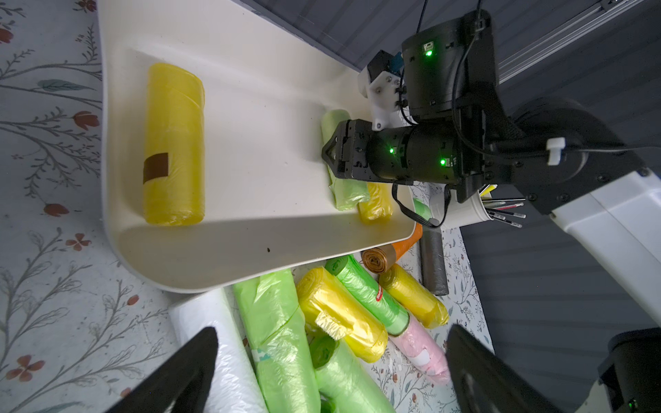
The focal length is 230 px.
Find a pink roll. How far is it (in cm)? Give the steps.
Pixel: (414, 341)
Endpoints: (413, 364), (436, 343)
Size in pixels = sqrt((436 - 413)^2 + (364 - 343)^2) = 31 px
Real size ≈ 4.7 cm
Distance from the camera = focal length * real size / size in pixels = 230 * 4.7 / 31 = 34.9 cm
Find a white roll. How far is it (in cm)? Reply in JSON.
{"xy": [235, 394], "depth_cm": 17.6}
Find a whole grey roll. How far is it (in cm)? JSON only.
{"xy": [432, 263], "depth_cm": 46.2}
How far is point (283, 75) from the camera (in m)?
0.34
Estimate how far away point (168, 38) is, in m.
0.24
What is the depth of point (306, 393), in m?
0.21
